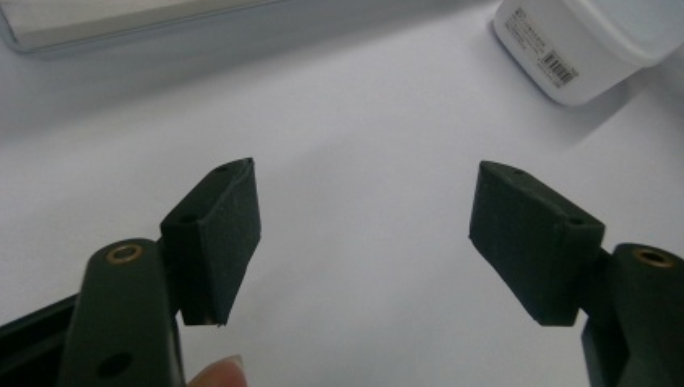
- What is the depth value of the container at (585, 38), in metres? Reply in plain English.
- Seen from the camera, the container at (585, 38) lies at a depth of 0.234 m.
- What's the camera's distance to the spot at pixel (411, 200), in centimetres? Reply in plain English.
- The spot at pixel (411, 200) is at a depth of 20.6 cm.
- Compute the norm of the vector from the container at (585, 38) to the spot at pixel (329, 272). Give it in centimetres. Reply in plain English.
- The spot at pixel (329, 272) lies at a distance from the container at (585, 38) of about 23.0 cm.
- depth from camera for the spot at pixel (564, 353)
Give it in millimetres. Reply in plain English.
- The z-distance from the camera to the spot at pixel (564, 353) is 197 mm.
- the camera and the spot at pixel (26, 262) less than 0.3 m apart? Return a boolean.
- true
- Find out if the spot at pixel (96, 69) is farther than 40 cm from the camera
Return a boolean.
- false
